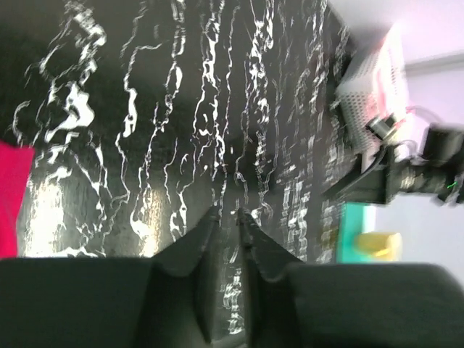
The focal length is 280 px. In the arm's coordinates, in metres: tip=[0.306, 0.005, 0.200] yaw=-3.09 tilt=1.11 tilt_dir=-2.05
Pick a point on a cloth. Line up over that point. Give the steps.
Cloth: pixel (15, 159)
Going straight down, the gripper lands at: (93, 196)
Error right in the picture: about -0.064 m
Error up in the picture: about 0.031 m
Picture right, in the arm's axes = (cos(yaw), sin(yaw)) = (cos(-3.09), sin(-3.09)) = (-0.999, -0.052)
Picture up, in the arm's axes = (-sin(yaw), cos(yaw)) = (0.052, -0.999)
Move = error right * picture right + error up * picture up = -0.064 * (-0.999, -0.052) + 0.031 * (0.052, -0.999) = (0.066, -0.028) m
Target = tip + move = (0.306, 0.005) + (0.066, -0.028) = (0.372, -0.023) m
Length of the move = sqrt(0.066^2 + (-0.028)^2) = 0.072 m
Lined up before moving (within 0.02 m)? 0.072 >= 0.02, so no
